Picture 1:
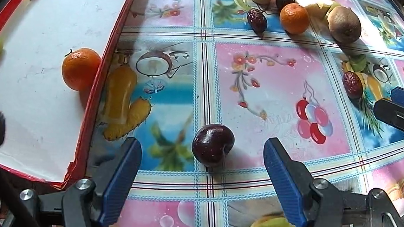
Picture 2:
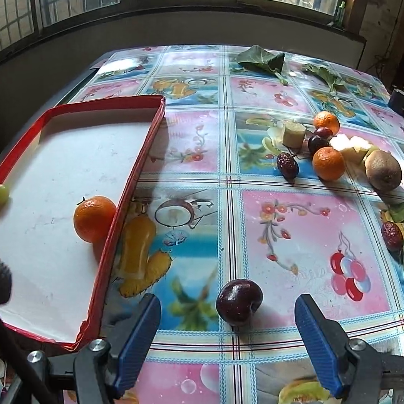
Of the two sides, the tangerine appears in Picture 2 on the left.
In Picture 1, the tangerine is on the left.
